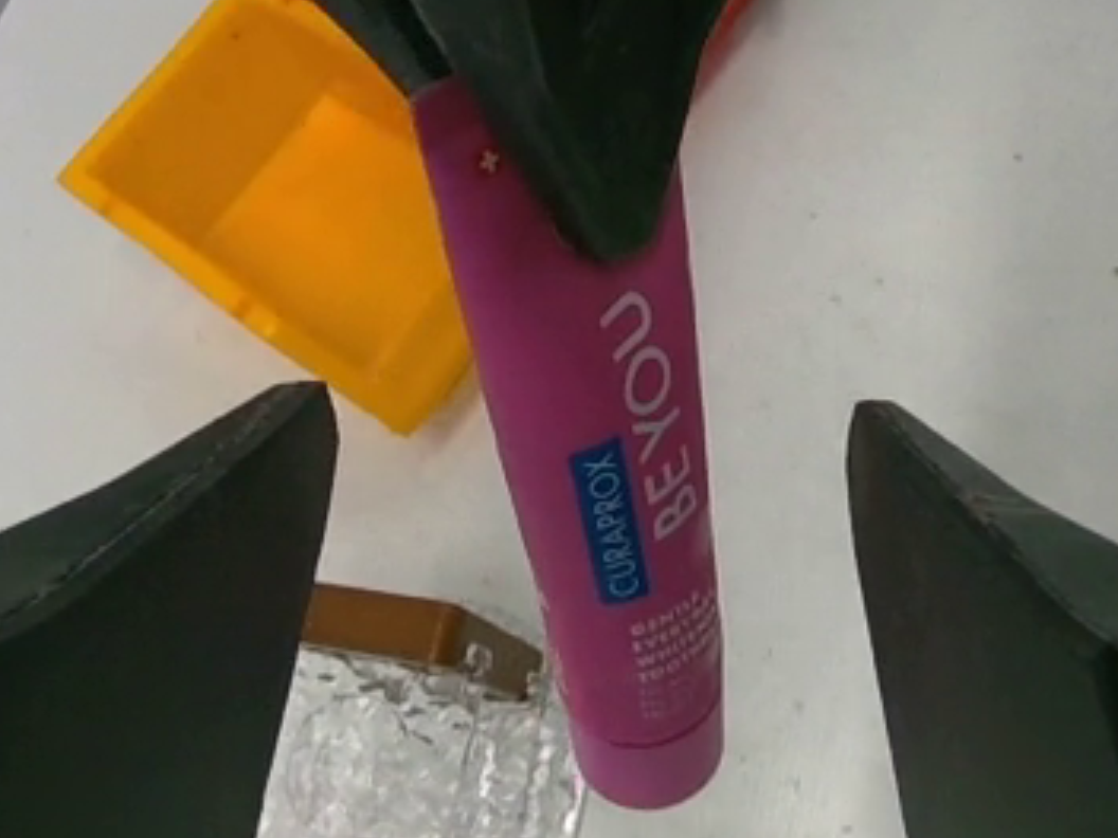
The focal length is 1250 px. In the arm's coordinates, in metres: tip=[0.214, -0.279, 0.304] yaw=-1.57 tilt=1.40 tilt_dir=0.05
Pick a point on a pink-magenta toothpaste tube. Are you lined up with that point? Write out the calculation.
Pink-magenta toothpaste tube: at (585, 344)
Spot straight below the gripper: (583, 424)
Offset right in the image ~ -0.003 m
Offset up in the image ~ 0.015 m
Image right, in the arm's axes = (cos(yaw), sin(yaw)) = (cos(-1.57), sin(-1.57)) = (0.001, -1.000)
Image up, in the arm's axes = (-sin(yaw), cos(yaw)) = (1.000, 0.001)
Move = offset right * image right + offset up * image up = -0.003 * (0.001, -1.000) + 0.015 * (1.000, 0.001) = (0.015, 0.003) m
Goal = tip + move = (0.214, -0.279) + (0.015, 0.003) = (0.229, -0.276) m
Length of the move = sqrt(0.015**2 + 0.003**2) = 0.015 m
Lined up (within 0.02 m)? 0.015 < 0.02, so yes
